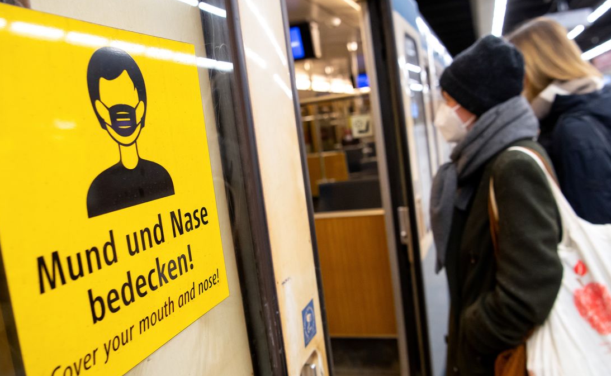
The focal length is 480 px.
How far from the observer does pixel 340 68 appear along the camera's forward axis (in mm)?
9924

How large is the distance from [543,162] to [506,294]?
15.5 inches

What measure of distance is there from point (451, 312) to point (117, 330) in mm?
1379

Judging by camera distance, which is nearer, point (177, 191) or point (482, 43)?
point (177, 191)

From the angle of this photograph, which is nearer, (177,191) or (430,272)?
(177,191)

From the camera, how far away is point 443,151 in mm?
3875

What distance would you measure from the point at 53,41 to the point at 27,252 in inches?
8.1

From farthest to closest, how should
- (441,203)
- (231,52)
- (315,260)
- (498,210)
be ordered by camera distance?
(441,203), (498,210), (315,260), (231,52)

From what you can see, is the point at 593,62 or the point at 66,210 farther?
the point at 593,62

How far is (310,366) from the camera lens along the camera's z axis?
1.00m

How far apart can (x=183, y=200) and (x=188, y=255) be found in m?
0.07

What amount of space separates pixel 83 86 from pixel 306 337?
2.26 feet

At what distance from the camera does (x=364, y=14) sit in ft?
7.24

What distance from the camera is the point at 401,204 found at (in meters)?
2.29

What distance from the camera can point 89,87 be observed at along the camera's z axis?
0.50 m

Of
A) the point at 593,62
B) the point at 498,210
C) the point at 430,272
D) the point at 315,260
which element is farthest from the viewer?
the point at 593,62

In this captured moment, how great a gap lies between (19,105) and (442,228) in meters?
1.40

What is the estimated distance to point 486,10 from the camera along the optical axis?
8430 mm

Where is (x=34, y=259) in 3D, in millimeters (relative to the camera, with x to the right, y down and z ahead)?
(-238, 63, 417)

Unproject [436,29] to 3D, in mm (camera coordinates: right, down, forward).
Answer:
(3693, -4463, 13569)

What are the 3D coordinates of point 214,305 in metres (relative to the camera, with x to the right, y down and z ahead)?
(-0.13, 0.17, 0.70)

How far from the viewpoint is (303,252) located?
3.35ft

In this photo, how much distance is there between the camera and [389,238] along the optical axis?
2.34 metres
